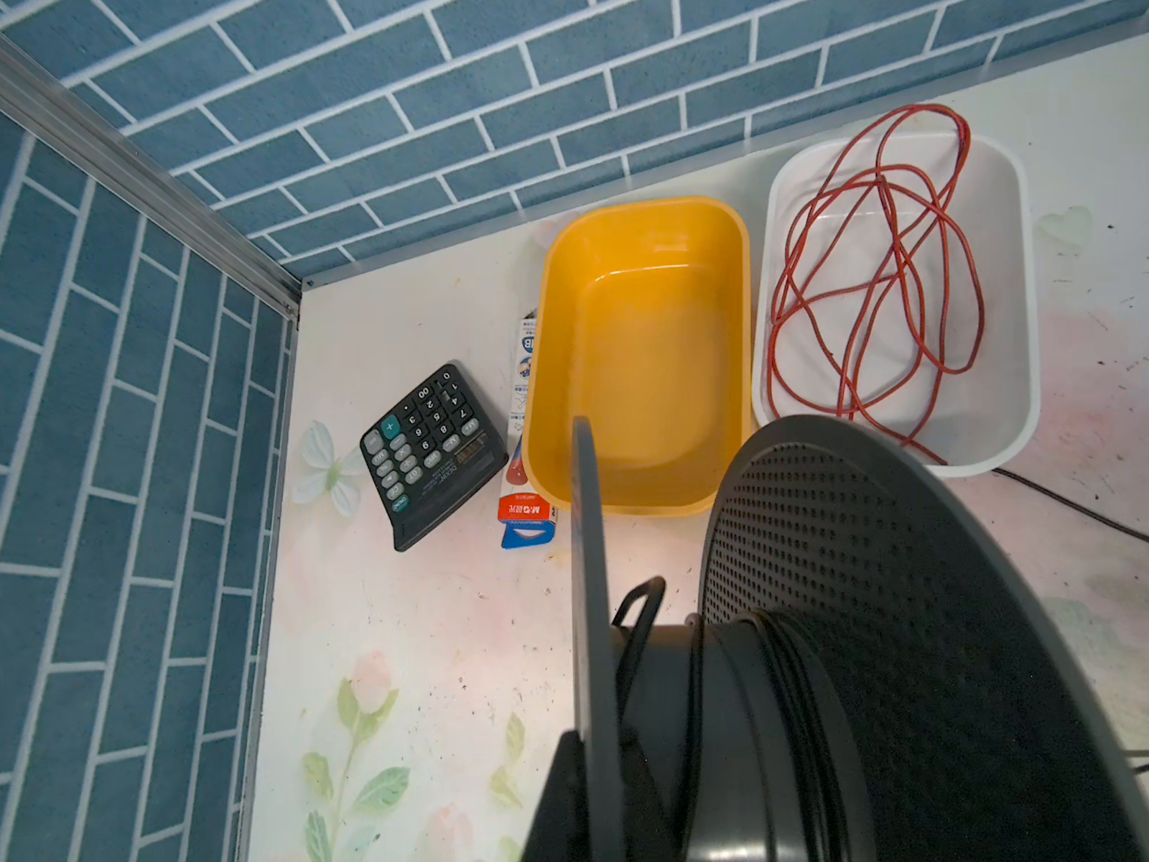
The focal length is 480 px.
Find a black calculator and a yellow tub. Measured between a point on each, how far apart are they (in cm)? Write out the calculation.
Black calculator: at (433, 450), depth: about 43.5 cm
Yellow tub: at (643, 330), depth: about 43.6 cm
Offset across the image: about 21.4 cm
Depth offset = 43.6 - 43.5 = 0.1 cm
Straight-line distance = sqrt(offset across the image^2 + depth offset^2) = sqrt(21.4^2 + 0.1^2) = 21.4 cm
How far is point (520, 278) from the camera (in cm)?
49.3
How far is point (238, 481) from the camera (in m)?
0.52
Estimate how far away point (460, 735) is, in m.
0.38
